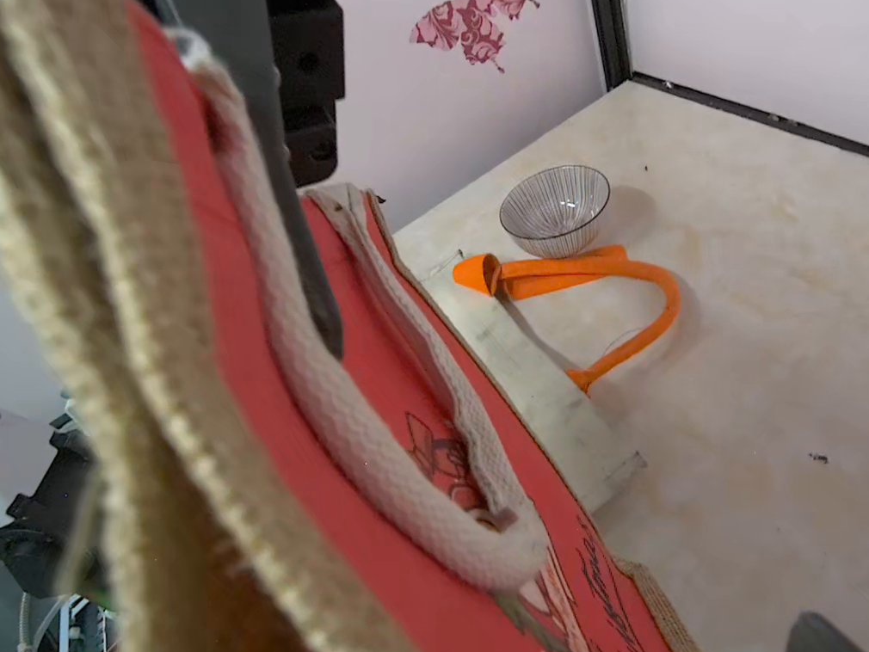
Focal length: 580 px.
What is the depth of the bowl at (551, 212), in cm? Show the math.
Real size ≈ 10.3 cm
Edges: (508, 194), (600, 222)
Apparent size = √((600 - 508)² + (222 - 194)²) = 96 px
Depth = focal length · real size / apparent size = 580 · 10.3 / 96 = 62.2 cm
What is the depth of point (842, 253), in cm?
51.7
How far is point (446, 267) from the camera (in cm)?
67.3
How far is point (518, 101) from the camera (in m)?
0.832
